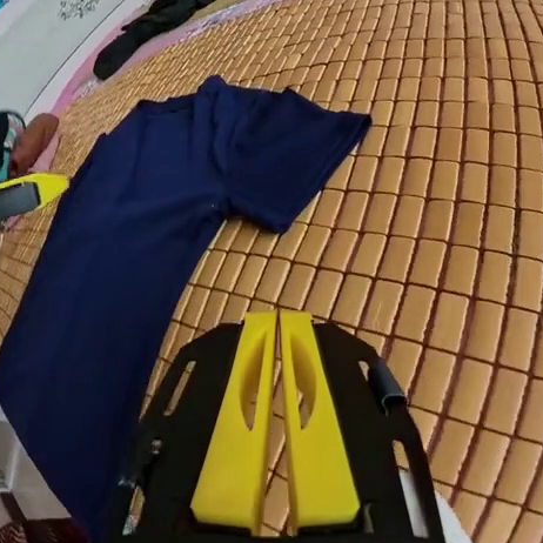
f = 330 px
what depth is the point at (206, 463) at
a. 6.2 cm b. 12.8 cm
Answer: a
what depth is the point at (520, 289) at
a. 9.1 cm b. 19.8 cm c. 13.5 cm
Answer: b
what depth is the point at (34, 430) at
a. 24.5 cm b. 40.6 cm
Answer: b
what depth is the point at (136, 245) at
a. 24.0 cm b. 7.3 cm c. 13.3 cm d. 43.5 cm
Answer: d
